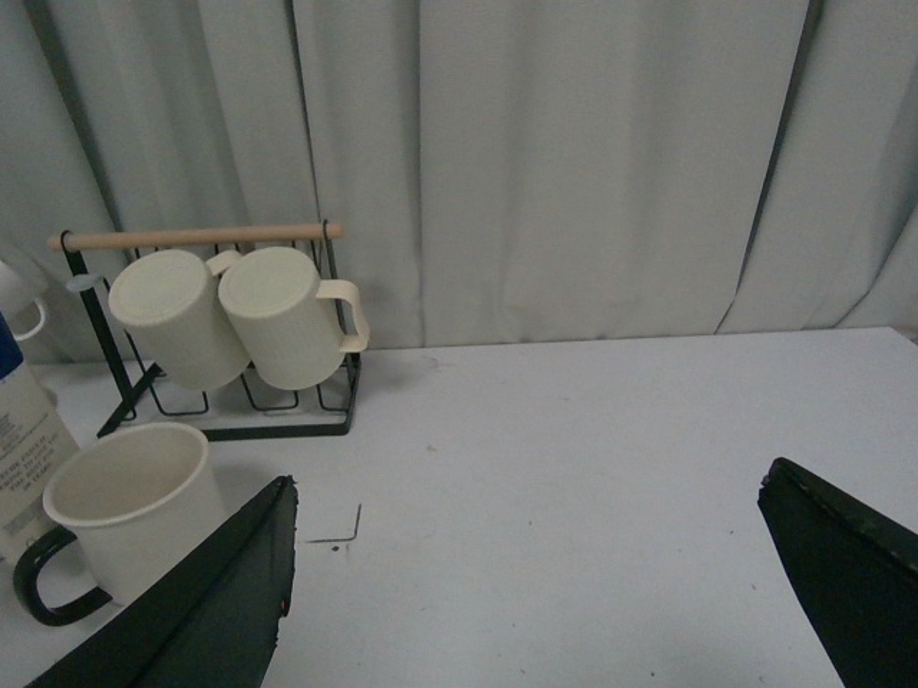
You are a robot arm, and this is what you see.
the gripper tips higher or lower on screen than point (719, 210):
lower
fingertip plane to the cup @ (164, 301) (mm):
305
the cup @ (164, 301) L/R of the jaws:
left
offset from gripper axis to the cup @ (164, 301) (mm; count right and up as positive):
(-228, -109)
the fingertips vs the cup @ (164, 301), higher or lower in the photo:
lower
